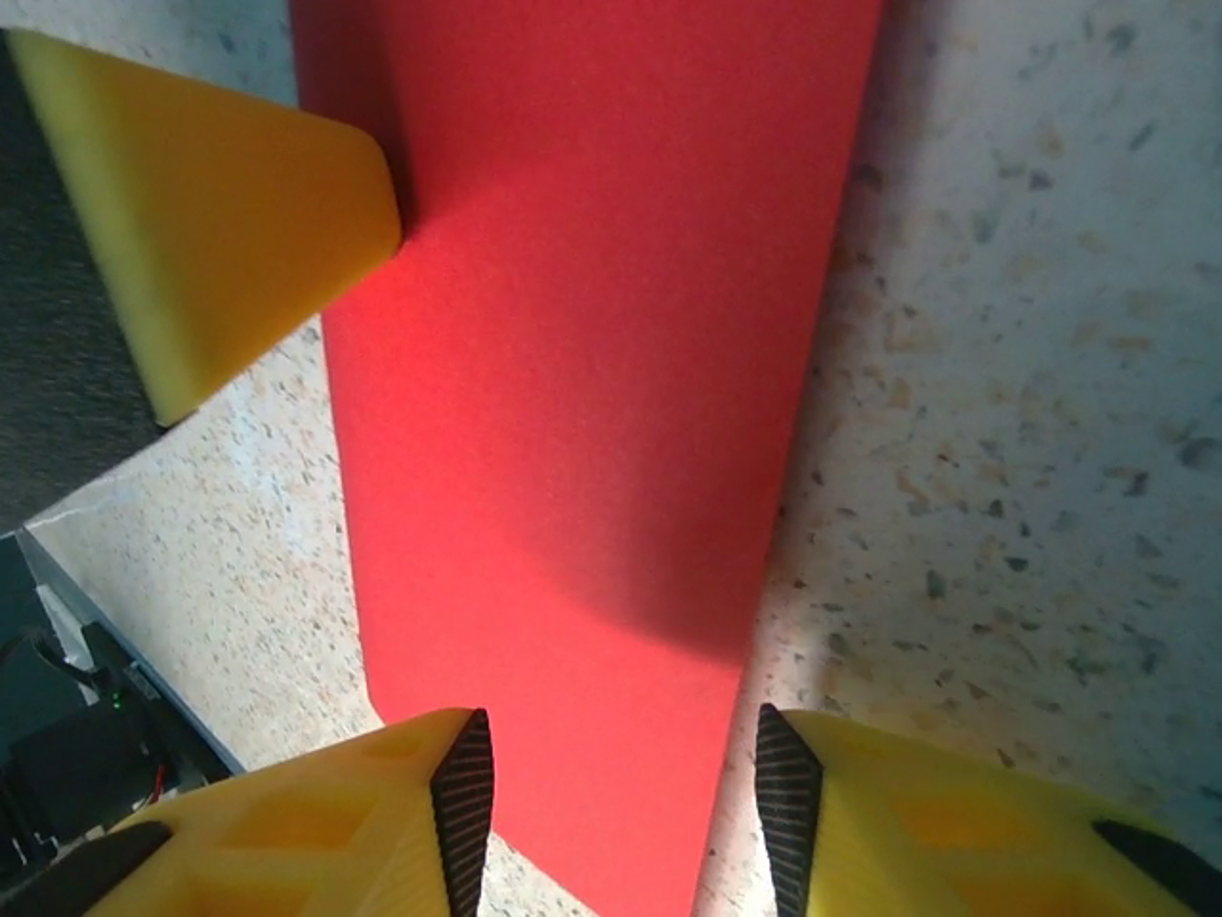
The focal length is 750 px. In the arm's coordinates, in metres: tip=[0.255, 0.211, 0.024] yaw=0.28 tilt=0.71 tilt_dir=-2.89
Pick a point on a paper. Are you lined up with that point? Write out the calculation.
Paper: at (594, 344)
Going straight down, the gripper lands at: (709, 669)
Gap right in the picture ≈ -0.019 m
Gap up in the picture ≈ 0.044 m
Picture right, in the arm's axes = (cos(yaw), sin(yaw)) = (cos(0.28), sin(0.28)) = (0.961, 0.276)
Picture up, in the arm's axes = (-sin(yaw), cos(yaw)) = (-0.276, 0.961)
Move = gap right · picture right + gap up · picture up = -0.019 · (0.961, 0.276) + 0.044 · (-0.276, 0.961) = (-0.030, 0.037) m
New position = tip + move = (0.255, 0.211) + (-0.030, 0.037) = (0.225, 0.248) m
Length of the move = √((-0.030)² + 0.037²) = 0.048 m
Lined up (within 0.02 m)? 0.048 ≥ 0.02, so no
